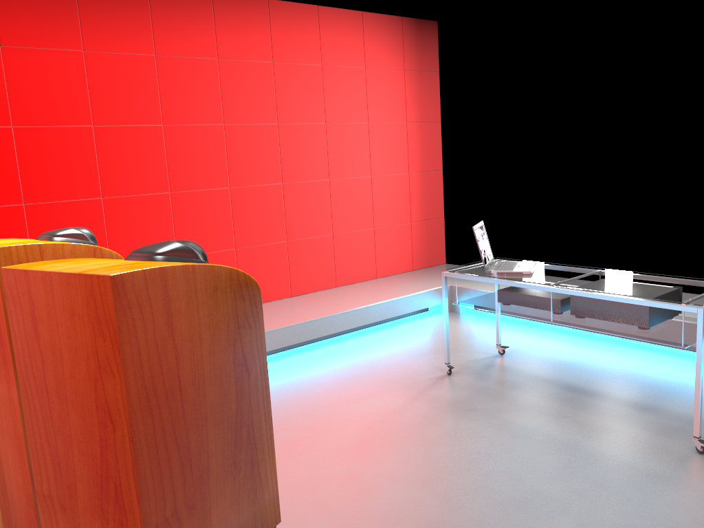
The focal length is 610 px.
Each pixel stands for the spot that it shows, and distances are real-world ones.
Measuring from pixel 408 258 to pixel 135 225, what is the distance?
9.23 ft

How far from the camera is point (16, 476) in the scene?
113 centimetres

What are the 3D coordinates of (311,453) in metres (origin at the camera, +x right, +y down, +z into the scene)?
(-0.20, 0.93, 2.99)

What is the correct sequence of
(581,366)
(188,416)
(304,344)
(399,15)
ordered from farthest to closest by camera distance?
(399,15) > (304,344) > (581,366) > (188,416)

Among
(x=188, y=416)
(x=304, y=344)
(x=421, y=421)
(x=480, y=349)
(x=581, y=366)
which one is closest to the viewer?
(x=188, y=416)

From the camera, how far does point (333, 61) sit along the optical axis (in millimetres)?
5440

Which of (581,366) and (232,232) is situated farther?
(232,232)

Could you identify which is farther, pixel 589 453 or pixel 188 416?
pixel 589 453

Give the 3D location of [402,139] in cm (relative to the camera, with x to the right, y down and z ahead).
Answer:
(50, -124, 604)

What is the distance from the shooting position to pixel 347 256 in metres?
5.75

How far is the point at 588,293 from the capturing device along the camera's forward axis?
308 centimetres

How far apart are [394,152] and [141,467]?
5.53m

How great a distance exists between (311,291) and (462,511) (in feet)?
10.8

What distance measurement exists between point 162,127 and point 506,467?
133 inches

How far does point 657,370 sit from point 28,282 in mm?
3914

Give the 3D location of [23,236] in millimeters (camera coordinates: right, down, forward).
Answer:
(-2167, -179, 4024)

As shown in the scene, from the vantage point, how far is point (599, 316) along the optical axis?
3.22 meters

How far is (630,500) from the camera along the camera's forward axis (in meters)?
2.43

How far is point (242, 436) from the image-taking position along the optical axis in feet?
2.61

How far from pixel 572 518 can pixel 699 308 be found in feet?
3.56

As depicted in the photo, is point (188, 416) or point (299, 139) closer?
point (188, 416)

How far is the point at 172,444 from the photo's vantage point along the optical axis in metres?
0.69

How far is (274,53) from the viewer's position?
5.06m
